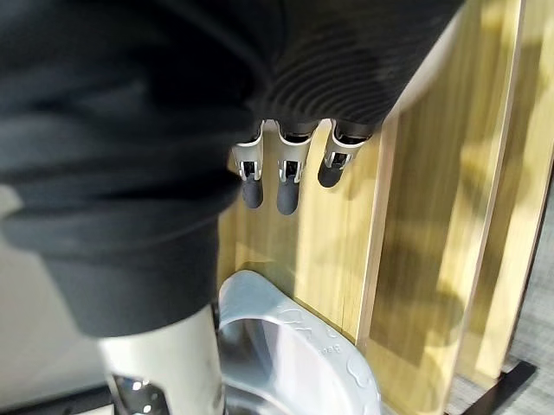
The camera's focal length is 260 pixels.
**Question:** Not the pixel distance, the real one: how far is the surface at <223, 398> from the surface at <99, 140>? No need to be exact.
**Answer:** 70 millimetres

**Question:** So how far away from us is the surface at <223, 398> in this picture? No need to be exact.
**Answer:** 70 millimetres

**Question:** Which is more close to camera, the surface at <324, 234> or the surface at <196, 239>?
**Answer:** the surface at <196, 239>

